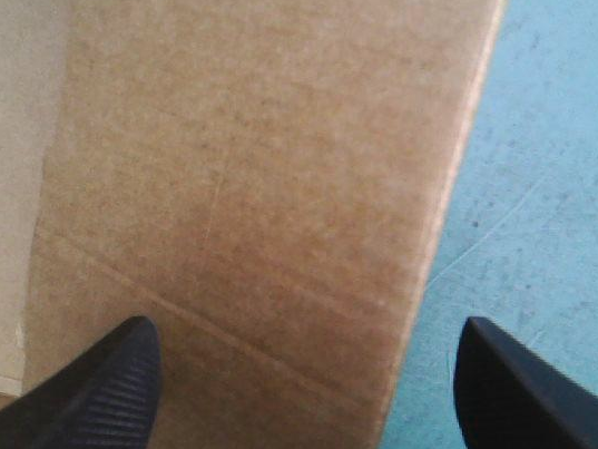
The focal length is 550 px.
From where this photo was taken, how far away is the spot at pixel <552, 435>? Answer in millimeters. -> 81 mm
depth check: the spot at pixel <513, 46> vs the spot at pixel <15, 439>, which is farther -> The spot at pixel <513, 46>
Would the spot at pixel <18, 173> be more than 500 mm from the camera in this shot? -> Nope
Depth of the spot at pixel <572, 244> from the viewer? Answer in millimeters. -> 211 mm
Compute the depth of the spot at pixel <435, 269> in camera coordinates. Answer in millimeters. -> 215 mm
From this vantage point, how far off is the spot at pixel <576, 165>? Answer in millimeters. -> 208 mm
